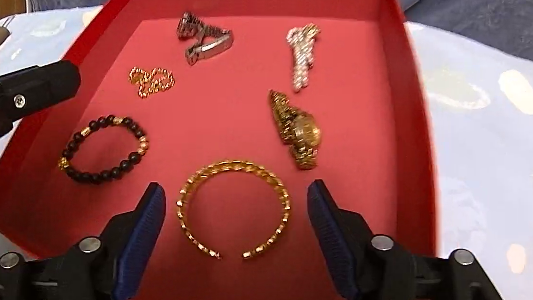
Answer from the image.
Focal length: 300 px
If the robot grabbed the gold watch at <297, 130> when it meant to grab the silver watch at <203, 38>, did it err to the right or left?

right

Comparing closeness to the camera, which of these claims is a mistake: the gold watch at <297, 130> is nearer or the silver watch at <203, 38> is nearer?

the silver watch is nearer

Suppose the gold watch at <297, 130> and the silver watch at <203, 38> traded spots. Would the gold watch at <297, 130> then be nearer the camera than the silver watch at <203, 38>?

no

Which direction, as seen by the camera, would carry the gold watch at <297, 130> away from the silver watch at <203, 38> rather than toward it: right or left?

right

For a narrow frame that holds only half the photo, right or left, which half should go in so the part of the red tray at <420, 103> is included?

right

